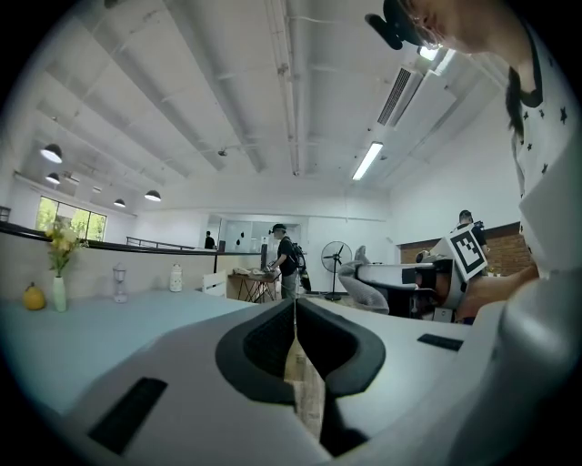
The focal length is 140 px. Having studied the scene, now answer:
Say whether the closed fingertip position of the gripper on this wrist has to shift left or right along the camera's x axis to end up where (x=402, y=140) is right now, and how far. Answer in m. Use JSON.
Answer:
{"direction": "right", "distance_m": 2.232}

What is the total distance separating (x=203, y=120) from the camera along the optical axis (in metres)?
2.217

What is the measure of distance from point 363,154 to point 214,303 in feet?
12.239

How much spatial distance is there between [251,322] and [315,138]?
3.389 metres

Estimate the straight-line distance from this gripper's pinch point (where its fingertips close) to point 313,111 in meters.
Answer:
2.941

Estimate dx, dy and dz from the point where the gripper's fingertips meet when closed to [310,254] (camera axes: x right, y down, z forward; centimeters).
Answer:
(50.8, 60.5, 355.9)

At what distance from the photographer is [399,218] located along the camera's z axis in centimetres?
324.3

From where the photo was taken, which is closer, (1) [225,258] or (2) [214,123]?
(1) [225,258]

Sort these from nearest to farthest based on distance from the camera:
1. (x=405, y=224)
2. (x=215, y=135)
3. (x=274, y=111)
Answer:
(x=274, y=111) < (x=215, y=135) < (x=405, y=224)

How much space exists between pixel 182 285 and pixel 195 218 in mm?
4024

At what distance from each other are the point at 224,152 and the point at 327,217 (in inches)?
117.67

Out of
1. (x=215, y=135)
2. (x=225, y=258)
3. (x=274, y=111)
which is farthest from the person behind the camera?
(x=215, y=135)

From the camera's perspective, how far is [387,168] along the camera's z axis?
2.993 meters

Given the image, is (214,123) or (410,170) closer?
(214,123)

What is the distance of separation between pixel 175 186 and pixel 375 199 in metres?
7.062

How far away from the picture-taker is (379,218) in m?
3.632

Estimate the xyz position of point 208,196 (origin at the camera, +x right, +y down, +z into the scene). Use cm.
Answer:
(-279.2, -115.0, 415.6)

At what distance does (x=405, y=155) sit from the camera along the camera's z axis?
235.3 cm

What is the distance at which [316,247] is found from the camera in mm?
3689

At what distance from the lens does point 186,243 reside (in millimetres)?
3916

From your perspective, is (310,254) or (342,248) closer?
(342,248)

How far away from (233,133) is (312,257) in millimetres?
3689

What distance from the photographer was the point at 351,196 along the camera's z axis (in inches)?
150.30

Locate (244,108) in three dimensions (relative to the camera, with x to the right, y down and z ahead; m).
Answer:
(-0.904, -2.323, 2.037)

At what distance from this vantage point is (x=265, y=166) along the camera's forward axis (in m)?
3.989

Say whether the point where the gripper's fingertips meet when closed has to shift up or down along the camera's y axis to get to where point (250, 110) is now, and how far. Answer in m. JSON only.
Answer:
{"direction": "up", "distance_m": 2.356}

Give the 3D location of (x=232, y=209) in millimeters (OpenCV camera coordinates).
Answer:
(-1845, -638, 4064)
